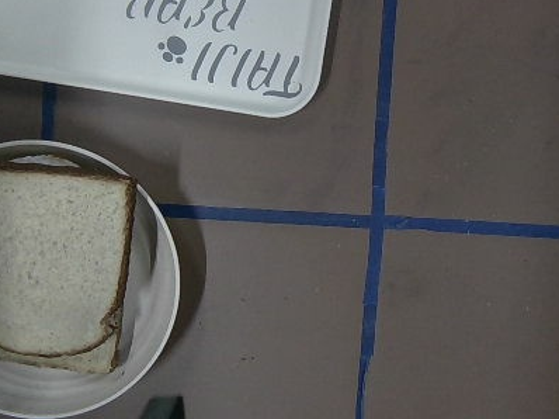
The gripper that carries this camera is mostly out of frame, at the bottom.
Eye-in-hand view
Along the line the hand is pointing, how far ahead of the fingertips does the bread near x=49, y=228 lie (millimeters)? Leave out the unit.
276
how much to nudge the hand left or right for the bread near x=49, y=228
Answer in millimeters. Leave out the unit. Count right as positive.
-201
